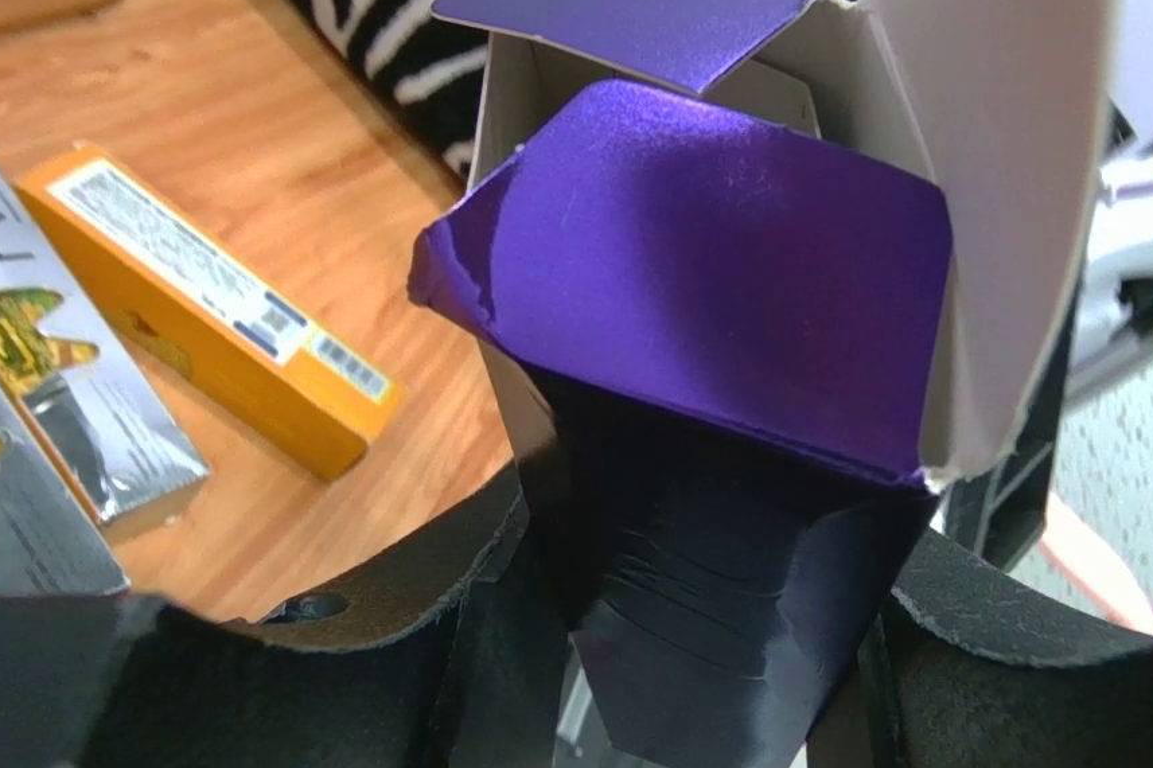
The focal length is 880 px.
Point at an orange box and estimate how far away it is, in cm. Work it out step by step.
Pixel: (183, 300)
Edges: (28, 174), (367, 445)
Size in pixels = √((367 - 28)² + (445 - 174)²) = 434 px
Real size ≈ 18.2 cm
Distance from the camera = focal length × real size / size in pixels = 880 × 18.2 / 434 = 36.9 cm
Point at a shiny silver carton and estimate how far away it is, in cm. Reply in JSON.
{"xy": [63, 365], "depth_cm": 32.9}
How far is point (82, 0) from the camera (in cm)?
46.9
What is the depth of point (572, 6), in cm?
9.4
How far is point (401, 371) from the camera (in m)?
0.515
